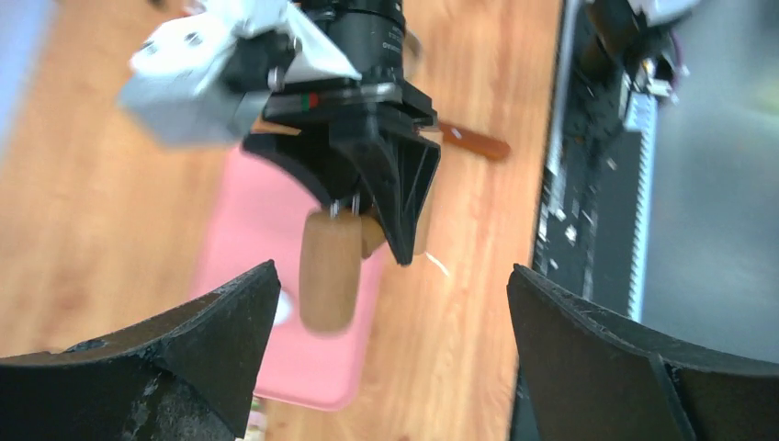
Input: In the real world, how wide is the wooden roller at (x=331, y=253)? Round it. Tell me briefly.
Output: roughly 0.03 meters
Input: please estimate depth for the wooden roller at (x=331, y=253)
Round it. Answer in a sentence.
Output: It's 0.18 meters away.
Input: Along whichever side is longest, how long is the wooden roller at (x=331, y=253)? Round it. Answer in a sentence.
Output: I make the wooden roller at (x=331, y=253) about 0.06 meters.
